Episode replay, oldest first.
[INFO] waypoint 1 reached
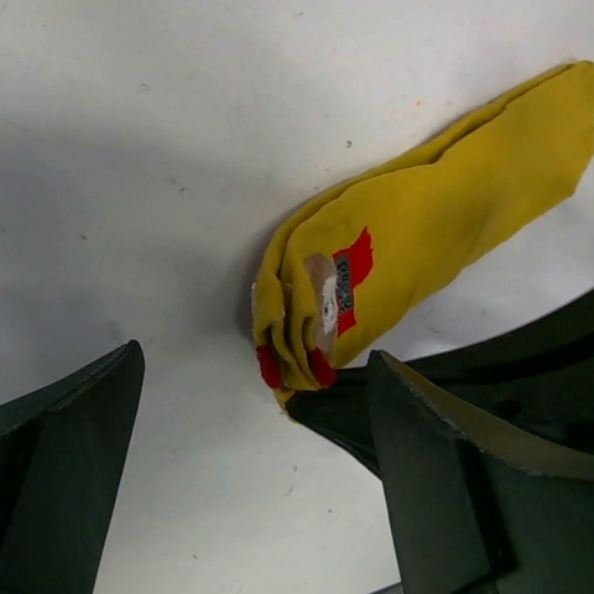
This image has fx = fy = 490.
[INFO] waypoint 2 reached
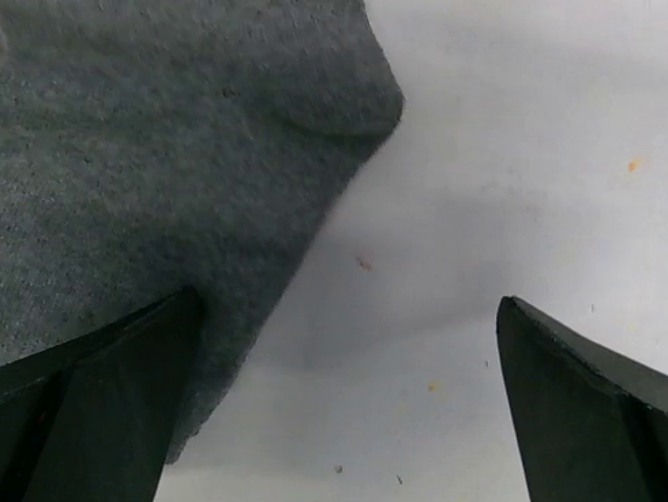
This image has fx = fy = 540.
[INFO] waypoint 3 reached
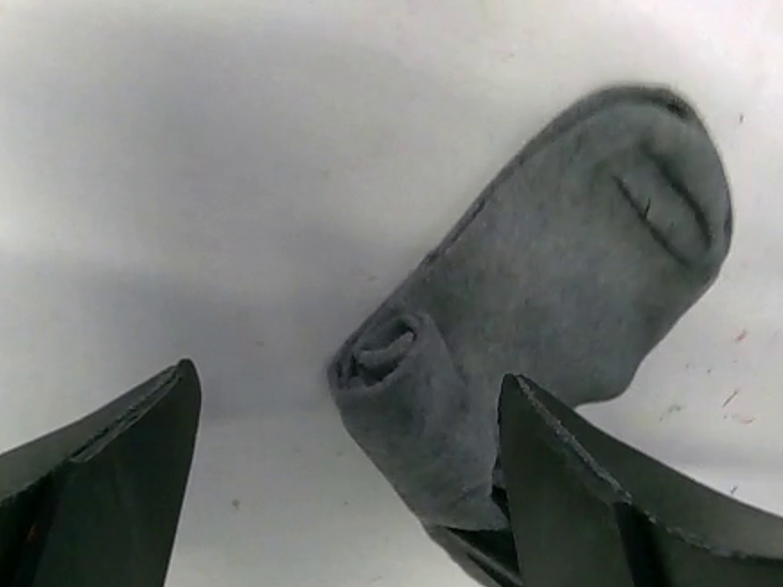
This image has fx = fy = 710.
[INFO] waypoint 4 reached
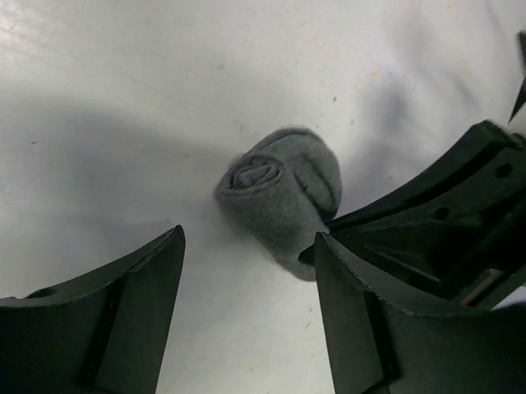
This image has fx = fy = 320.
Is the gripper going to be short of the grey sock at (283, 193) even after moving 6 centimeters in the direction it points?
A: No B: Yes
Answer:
A
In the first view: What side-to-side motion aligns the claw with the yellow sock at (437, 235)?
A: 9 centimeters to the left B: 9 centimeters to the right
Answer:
B
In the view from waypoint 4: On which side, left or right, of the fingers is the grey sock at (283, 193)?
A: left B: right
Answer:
B
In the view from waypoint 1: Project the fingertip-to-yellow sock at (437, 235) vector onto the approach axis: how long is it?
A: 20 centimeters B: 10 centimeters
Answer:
B
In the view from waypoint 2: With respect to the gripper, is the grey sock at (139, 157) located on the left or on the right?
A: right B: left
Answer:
B
